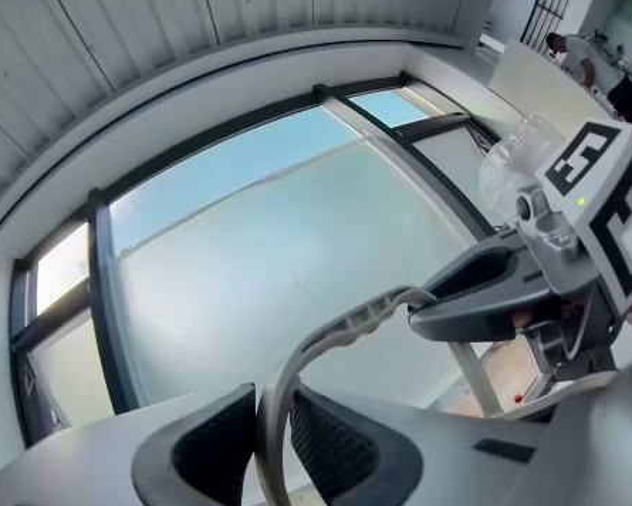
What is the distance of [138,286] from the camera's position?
0.758m

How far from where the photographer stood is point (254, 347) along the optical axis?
2.325ft

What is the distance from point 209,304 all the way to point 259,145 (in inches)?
37.78

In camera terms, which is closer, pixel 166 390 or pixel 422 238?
pixel 166 390

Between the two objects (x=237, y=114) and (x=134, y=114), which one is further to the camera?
(x=237, y=114)

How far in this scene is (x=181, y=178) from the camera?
1.062 m

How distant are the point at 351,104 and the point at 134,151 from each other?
1341mm

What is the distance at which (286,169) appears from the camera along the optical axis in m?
1.108

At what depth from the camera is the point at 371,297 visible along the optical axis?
842mm

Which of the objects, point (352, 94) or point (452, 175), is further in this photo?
point (352, 94)

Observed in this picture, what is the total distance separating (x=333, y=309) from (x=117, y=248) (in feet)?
3.738

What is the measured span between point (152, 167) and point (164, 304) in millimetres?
910

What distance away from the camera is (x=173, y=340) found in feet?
2.232

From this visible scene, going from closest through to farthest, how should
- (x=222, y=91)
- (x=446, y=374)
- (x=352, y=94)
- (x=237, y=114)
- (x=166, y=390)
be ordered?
(x=166, y=390), (x=446, y=374), (x=222, y=91), (x=237, y=114), (x=352, y=94)

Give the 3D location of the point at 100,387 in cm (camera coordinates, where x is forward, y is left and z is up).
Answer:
(54.8, 95.8, -60.3)

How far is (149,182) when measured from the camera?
1048 millimetres

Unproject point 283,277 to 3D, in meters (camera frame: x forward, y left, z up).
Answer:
(0.841, 0.128, -0.098)

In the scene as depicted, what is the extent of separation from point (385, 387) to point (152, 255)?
1.148 meters

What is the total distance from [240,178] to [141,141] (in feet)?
2.180

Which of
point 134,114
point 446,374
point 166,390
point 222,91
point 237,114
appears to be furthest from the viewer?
point 237,114

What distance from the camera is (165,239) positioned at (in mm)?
875

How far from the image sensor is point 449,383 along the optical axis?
713 mm

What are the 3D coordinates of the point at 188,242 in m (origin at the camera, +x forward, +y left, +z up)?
(0.878, 0.583, 0.061)
